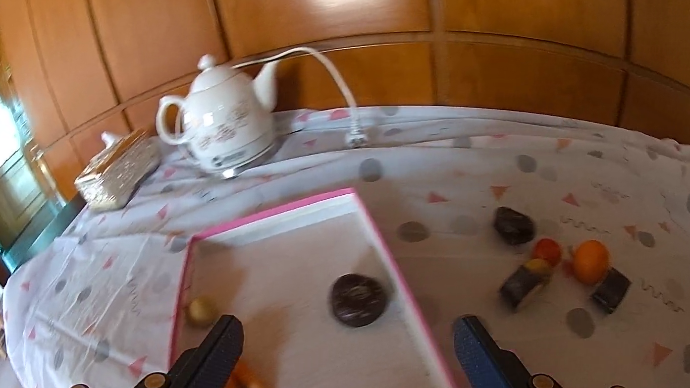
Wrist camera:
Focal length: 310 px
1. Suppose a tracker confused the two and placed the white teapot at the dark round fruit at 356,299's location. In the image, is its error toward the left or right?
Right
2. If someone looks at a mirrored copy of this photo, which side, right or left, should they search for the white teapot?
Right
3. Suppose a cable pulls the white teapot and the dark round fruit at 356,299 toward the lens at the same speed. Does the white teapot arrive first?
No
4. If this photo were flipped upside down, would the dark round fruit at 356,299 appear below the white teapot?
No
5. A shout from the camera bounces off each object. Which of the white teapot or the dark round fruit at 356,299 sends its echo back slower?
The white teapot
